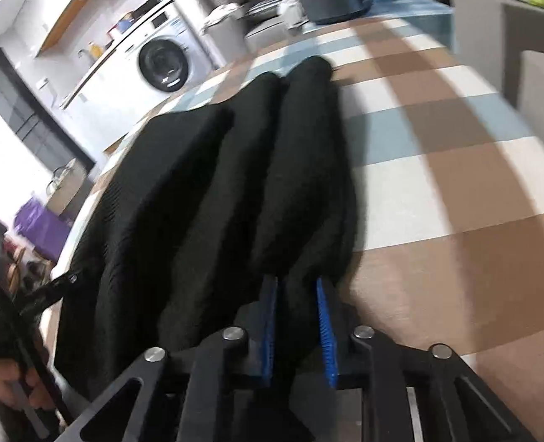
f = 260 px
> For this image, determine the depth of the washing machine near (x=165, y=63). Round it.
74 inches
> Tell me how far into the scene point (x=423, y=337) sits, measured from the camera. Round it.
4 inches
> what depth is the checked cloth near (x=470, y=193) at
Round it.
5 inches
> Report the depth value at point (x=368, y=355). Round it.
3 inches
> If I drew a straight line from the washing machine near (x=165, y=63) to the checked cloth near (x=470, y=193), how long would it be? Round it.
100 inches
